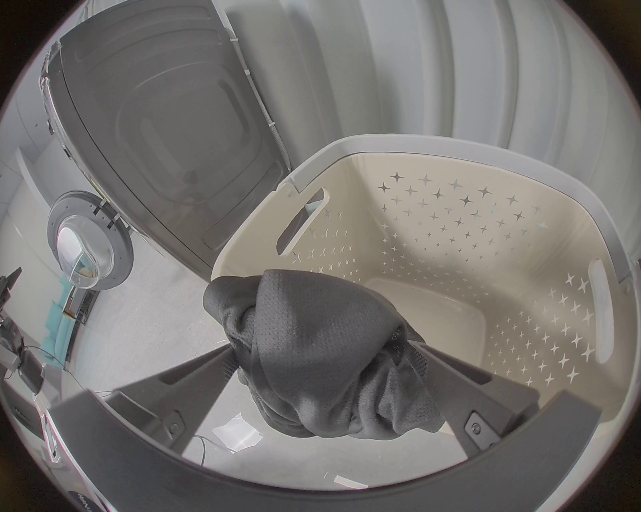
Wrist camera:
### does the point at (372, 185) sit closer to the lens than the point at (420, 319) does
Yes.

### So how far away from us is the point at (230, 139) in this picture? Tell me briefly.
Roughly 31.1 centimeters from the viewpoint.

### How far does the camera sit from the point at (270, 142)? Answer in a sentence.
I'd estimate 41.6 centimeters.

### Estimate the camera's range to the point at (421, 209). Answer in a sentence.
I'd estimate 24.5 centimeters.

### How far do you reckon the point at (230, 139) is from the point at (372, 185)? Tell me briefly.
roughly 31.9 centimeters

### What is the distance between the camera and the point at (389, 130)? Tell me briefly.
Looks like 46.2 centimeters.

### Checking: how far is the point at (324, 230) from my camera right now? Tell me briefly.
Maybe 25.5 centimeters.

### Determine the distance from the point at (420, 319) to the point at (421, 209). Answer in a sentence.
It comes to 25.5 centimeters.

